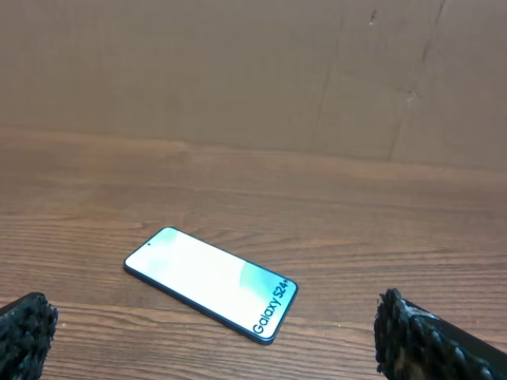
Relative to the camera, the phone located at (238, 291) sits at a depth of 309 millimetres.
